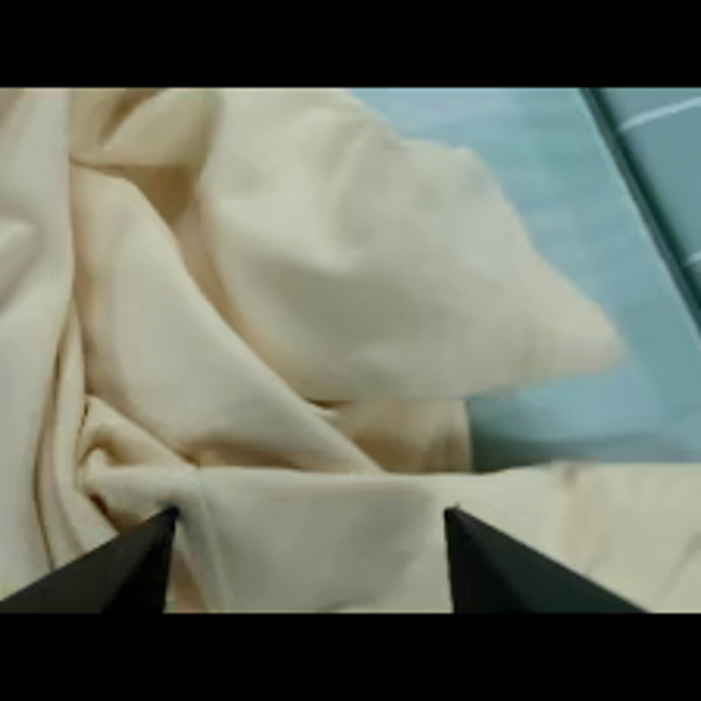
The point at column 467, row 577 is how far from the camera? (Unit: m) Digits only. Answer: 0.18
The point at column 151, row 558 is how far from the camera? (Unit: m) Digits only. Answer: 0.17
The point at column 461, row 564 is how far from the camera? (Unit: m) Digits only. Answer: 0.18
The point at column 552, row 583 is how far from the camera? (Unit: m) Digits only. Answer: 0.15
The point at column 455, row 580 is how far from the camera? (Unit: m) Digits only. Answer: 0.19
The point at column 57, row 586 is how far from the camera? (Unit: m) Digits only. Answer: 0.14
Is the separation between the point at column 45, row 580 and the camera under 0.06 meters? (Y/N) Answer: N
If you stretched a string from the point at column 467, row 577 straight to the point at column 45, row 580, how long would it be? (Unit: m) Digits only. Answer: 0.10
